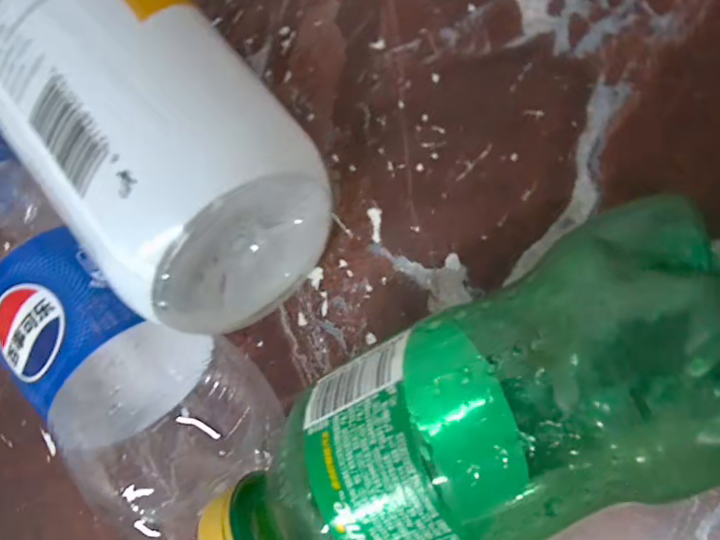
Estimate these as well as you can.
Length of the straight line joining pixel column 375, row 17 and pixel column 78, row 381? (in mm)
Somewhere around 134 mm.
Is it pixel column 153, row 24 or pixel column 12, row 525 that's farther from the camera?
Pixel column 12, row 525 is the more distant one.
For the log: distance between pixel column 221, row 224 and pixel column 12, row 525? (in mm)
Around 226 mm.
how far away is pixel column 211, row 198 from the camera in this shot
(in mm)
168 mm.
Is pixel column 375, row 17 farther from the camera than pixel column 637, row 220, or is it the other way around?
Looks like pixel column 375, row 17.
